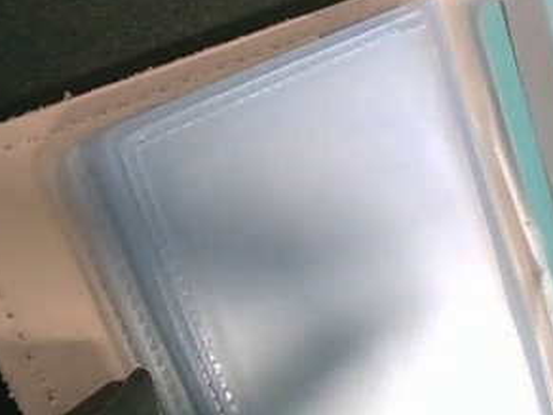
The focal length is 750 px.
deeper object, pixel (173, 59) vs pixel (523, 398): pixel (523, 398)
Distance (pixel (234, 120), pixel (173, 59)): 1.2 cm
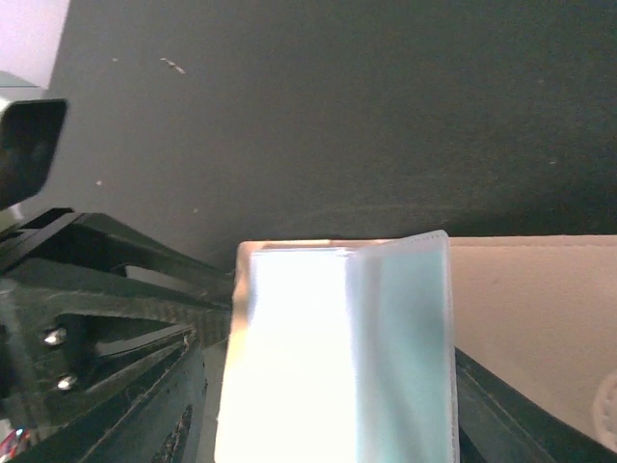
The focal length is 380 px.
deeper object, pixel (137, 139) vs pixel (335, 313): pixel (137, 139)
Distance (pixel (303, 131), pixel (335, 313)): 8.4 cm
